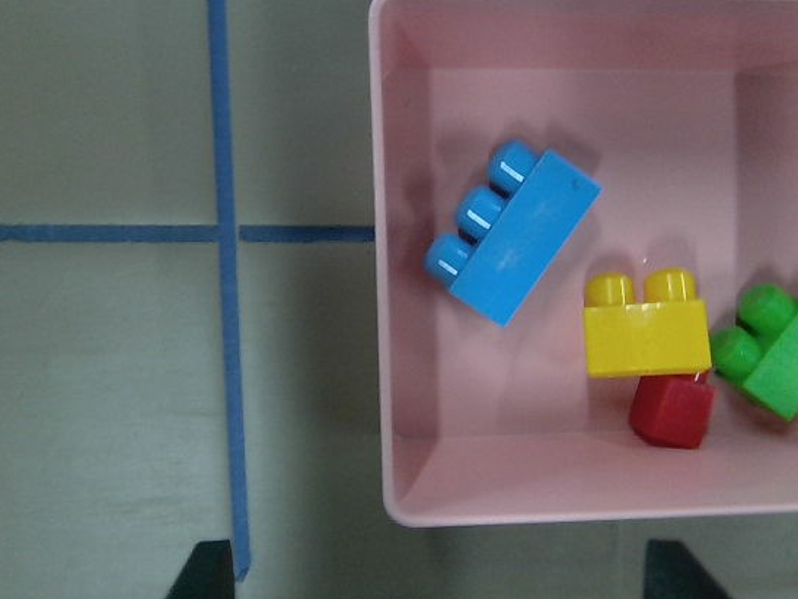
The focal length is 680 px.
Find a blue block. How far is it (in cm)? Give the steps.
Location: (514, 225)
Opposite edges: (460, 300), (560, 156)
Apparent size = √((560 − 460)² + (300 − 156)²) = 175 px
Actual size ≈ 9.4 cm
Distance = focal length × actual size ÷ apparent size = 680 × 9.4 ÷ 175 = 36.5 cm
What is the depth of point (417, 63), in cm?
38.1
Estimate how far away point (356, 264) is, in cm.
40.3
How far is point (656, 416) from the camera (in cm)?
38.4
